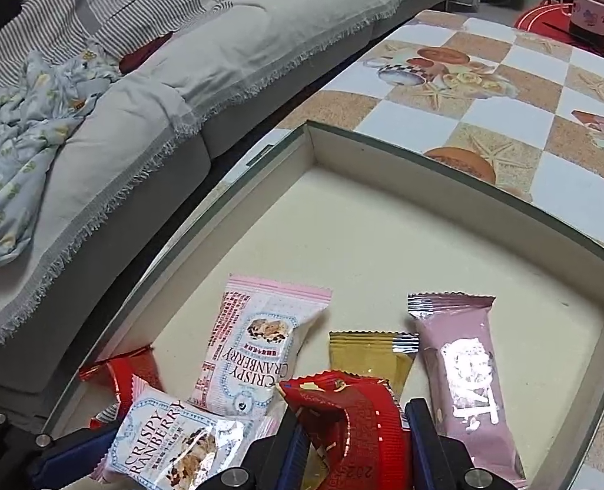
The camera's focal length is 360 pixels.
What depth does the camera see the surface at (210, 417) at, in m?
I'd say 0.124 m.

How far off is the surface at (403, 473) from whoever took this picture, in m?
Close to 0.080 m.

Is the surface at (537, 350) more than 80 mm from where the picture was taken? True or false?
true

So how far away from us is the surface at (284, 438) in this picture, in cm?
Roughly 8.7 cm from the viewpoint.

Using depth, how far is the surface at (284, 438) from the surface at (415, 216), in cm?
Close to 14.6 cm.

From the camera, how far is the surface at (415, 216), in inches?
Maybe 7.7 in.

